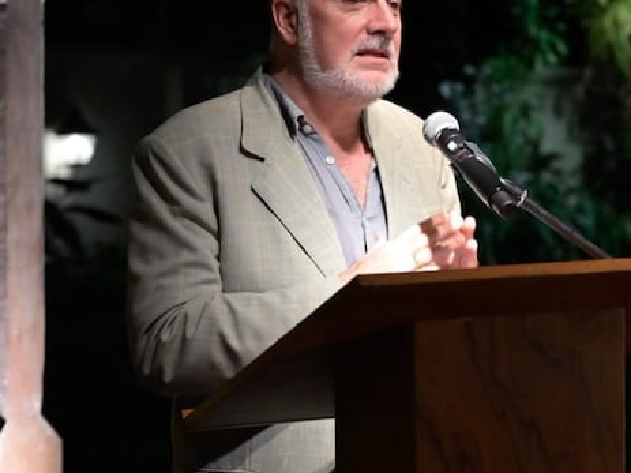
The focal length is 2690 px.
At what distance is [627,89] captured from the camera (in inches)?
663

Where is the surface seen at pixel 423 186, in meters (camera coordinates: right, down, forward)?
(0.20, -0.09, 4.87)

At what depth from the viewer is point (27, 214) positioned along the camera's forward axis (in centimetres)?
728

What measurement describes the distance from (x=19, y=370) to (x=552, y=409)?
4.08 m

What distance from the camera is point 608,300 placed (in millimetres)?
3382

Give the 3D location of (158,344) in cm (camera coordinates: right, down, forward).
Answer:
(-25, 17, 421)

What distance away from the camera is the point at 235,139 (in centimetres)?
452

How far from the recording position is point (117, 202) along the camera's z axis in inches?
609

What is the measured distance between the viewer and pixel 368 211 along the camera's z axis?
4722 millimetres

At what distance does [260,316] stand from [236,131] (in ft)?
1.63

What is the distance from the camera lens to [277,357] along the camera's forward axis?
10.5ft

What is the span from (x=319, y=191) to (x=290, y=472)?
502 millimetres

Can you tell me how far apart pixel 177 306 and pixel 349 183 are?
610mm

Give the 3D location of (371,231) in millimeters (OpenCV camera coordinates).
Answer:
(97, -9, 4679)

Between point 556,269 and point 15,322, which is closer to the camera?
point 556,269

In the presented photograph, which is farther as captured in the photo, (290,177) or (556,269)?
(290,177)

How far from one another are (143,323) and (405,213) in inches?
26.2

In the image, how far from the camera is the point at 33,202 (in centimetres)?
730

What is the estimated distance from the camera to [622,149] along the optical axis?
16.8 m

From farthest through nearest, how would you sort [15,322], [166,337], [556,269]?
[15,322], [166,337], [556,269]

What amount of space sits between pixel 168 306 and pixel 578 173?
12.6 metres

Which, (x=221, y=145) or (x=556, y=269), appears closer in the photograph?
(x=556, y=269)

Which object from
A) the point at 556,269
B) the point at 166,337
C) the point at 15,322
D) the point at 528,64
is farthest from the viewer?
the point at 528,64
